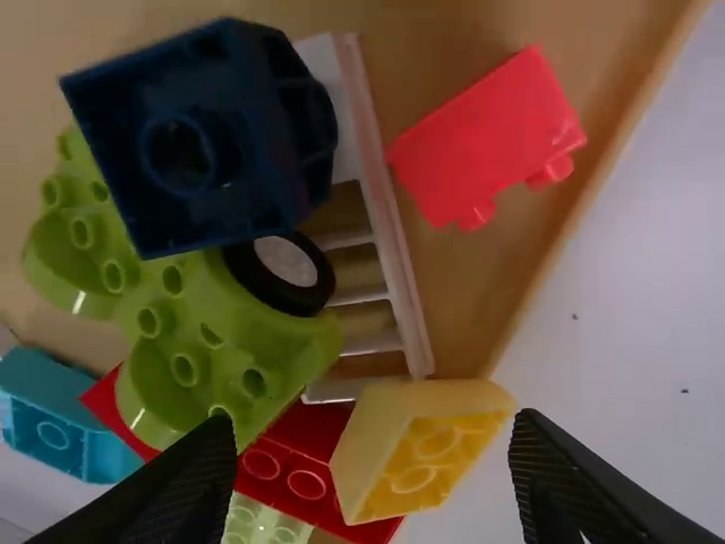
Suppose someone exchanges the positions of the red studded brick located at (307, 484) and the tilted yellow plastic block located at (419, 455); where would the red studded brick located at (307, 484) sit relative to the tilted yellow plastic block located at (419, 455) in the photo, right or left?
right
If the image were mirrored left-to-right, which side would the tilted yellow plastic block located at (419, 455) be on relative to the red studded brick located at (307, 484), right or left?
left
